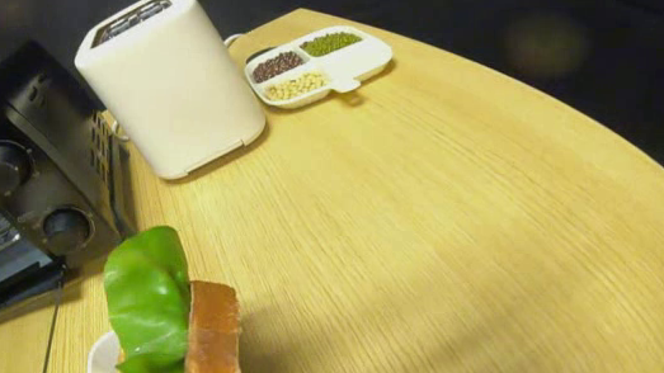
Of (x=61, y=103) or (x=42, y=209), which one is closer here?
(x=42, y=209)

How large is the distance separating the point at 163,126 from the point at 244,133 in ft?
0.237

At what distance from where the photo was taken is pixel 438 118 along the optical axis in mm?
347

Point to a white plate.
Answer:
(102,359)

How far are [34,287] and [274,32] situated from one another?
51.9 centimetres

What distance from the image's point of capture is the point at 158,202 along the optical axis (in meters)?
0.344

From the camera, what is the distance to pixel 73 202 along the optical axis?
0.249m

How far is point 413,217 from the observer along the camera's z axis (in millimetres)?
288

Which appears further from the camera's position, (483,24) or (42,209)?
(483,24)

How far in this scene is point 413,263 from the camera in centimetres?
26.4

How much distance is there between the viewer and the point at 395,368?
21.8 centimetres

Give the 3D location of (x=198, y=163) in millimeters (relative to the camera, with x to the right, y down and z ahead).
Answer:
(-116, -24, 352)

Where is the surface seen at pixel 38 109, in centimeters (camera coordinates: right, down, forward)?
(-21.0, -7.2, 24.8)

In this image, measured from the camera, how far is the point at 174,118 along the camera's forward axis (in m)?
0.317

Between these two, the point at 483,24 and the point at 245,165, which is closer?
the point at 245,165

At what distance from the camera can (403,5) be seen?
761mm

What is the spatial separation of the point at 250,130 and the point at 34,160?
7.39 inches

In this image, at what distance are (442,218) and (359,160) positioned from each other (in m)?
0.088
